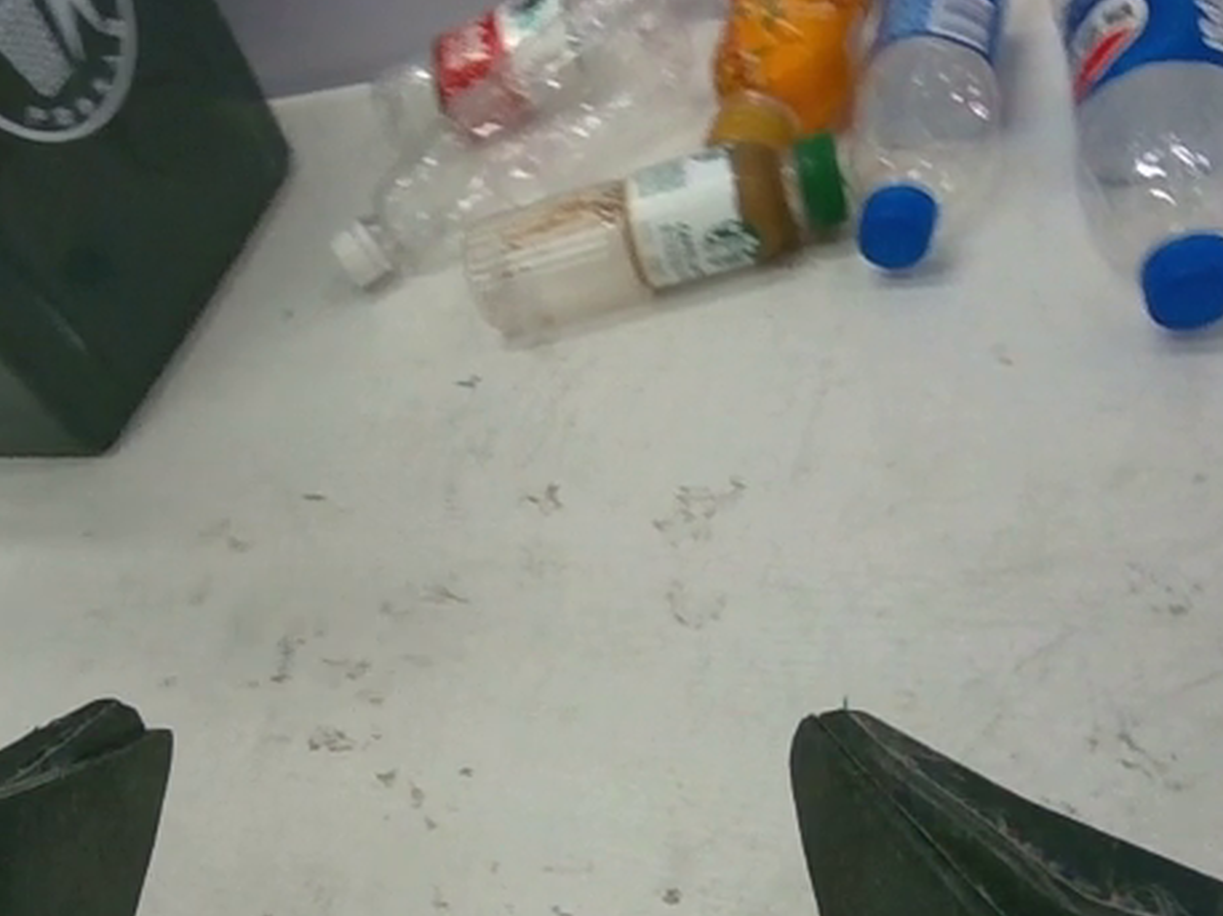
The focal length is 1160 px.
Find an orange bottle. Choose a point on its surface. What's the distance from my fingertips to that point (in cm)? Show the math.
Where the fingertips would meet: at (472, 728), depth ≈ 14.9 cm
Orange bottle: at (799, 1), depth ≈ 52.3 cm
Forward = object depth − fingertip depth = 52.3 − 14.9 = 37.4 cm
Right of the fingertips ≈ 14.1 cm
Down from the fingertips ≈ -28.3 cm
Distance = √(forward² + right² + down²) = √(37.4² + 14.1² + (-28.3)²) = 49.0 cm
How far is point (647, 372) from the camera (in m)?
0.511
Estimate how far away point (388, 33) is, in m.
0.748
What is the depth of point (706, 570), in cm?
43.5
